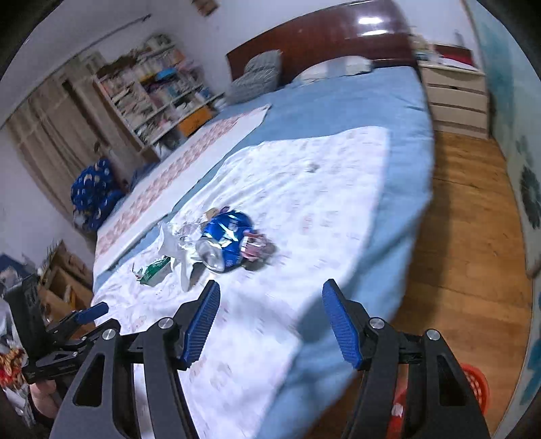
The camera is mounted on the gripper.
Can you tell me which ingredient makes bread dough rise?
Yeast

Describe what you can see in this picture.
A bedroom with a large bed that has a few crumpled, wrapper-like items lying on it, beside a wooden floor with a round red object on it.

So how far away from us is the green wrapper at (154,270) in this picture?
I'd estimate 0.382 meters.

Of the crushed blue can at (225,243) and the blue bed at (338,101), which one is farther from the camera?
The blue bed, I'd say.

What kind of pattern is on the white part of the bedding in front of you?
It has a pale blue-grey printed pattern of plant-like shapes.

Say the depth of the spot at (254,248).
It's about 0.293 meters away.

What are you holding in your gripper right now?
Nothing

